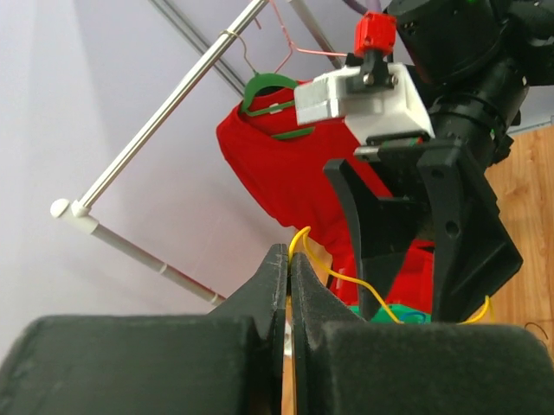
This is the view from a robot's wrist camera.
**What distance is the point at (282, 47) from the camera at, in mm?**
Approx. 895 mm

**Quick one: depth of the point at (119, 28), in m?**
Approx. 0.824 m

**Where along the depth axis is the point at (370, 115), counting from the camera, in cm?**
Approx. 22.6 cm

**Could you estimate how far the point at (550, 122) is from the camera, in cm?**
Approx. 75.6 cm

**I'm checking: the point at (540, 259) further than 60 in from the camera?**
No

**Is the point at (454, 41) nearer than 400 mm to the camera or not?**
Yes

